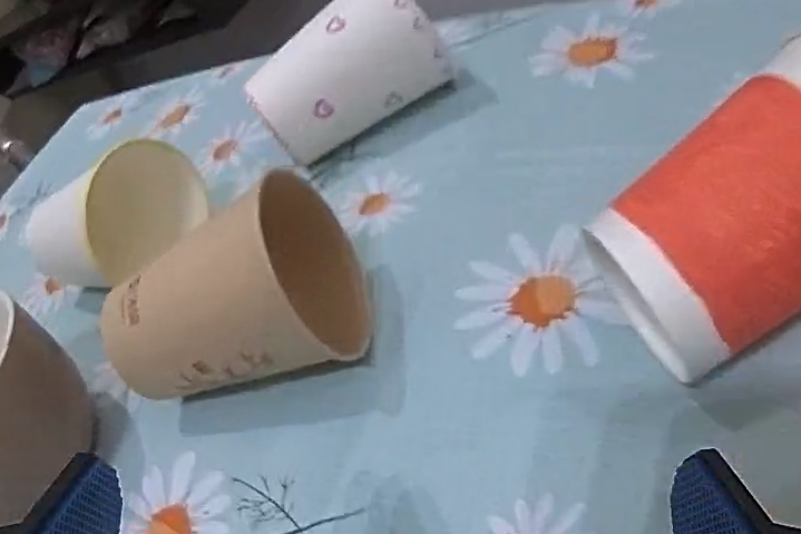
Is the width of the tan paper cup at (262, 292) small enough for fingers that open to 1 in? no
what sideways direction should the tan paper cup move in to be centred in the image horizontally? right
